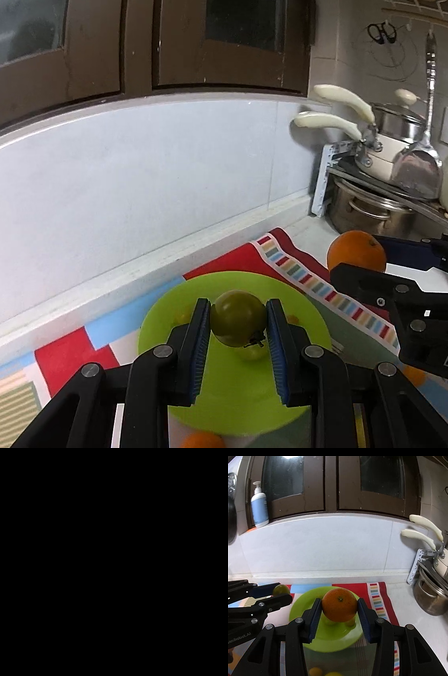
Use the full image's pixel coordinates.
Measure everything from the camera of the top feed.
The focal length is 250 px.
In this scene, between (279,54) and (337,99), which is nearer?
(337,99)

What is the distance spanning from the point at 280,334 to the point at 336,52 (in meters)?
0.550

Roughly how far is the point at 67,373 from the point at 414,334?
324 mm

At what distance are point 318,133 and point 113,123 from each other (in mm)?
396

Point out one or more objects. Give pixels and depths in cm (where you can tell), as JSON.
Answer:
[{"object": "lime-green plate", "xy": [281, 407]}, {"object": "patterned mat", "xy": [53, 360], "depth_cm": 21.3}, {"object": "green tomato", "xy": [239, 319], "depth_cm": 10.2}]

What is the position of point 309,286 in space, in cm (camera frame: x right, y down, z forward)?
(12.8, 9.3, 34.3)

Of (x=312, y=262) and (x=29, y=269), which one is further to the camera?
(x=312, y=262)

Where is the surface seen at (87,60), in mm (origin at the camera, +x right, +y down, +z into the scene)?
(-165, -200, 211)

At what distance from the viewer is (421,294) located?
8.0 centimetres

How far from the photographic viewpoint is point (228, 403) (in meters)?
0.193

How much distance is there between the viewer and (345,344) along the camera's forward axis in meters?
0.253

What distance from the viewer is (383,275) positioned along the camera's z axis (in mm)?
104

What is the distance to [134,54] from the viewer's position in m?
0.244

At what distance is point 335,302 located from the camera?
0.314 m

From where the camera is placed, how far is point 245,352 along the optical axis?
0.226 m

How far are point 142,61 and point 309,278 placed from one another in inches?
15.56

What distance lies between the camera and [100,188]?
0.239 metres

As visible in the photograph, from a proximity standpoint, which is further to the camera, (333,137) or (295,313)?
(333,137)
